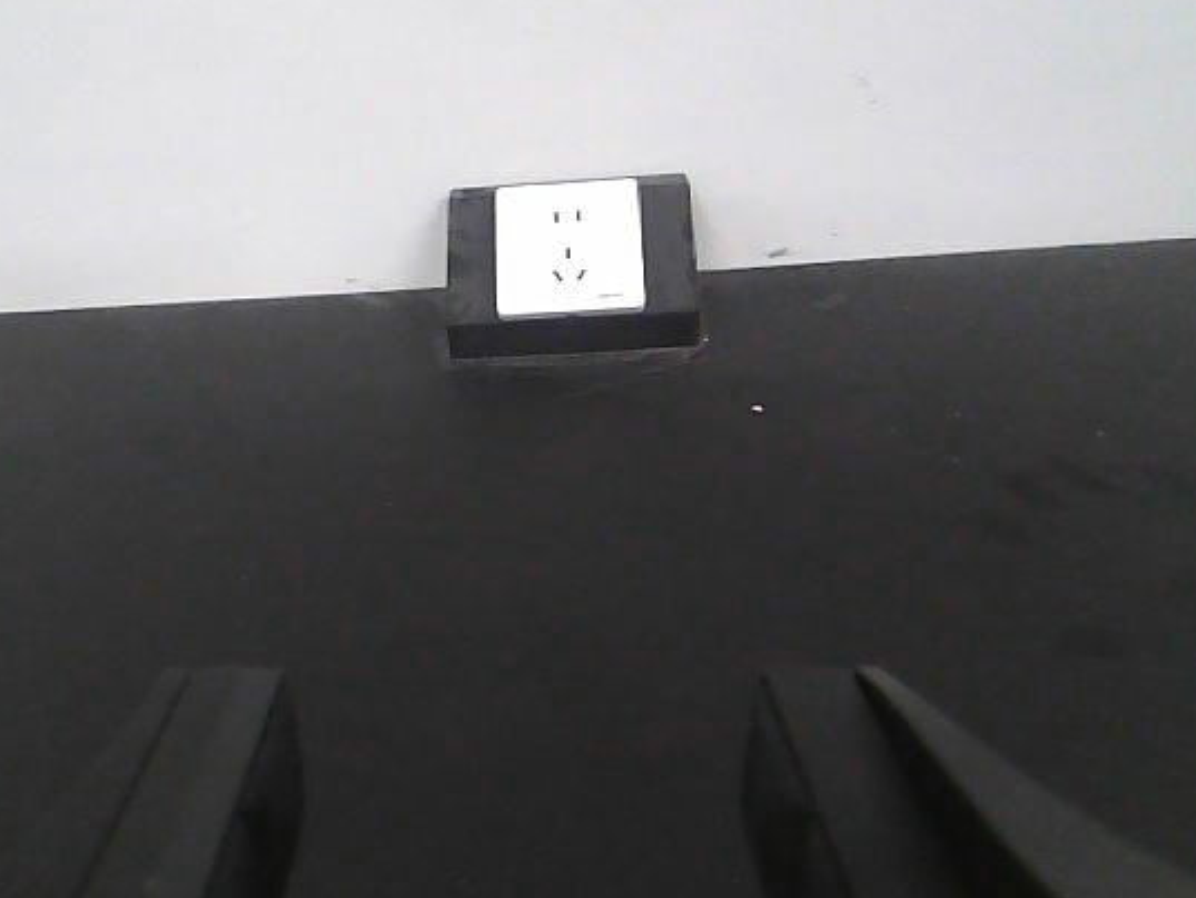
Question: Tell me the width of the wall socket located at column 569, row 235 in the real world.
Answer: The wall socket located at column 569, row 235: about 8.7 cm.

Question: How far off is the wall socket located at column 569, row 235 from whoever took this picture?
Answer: It's about 65.3 cm away.

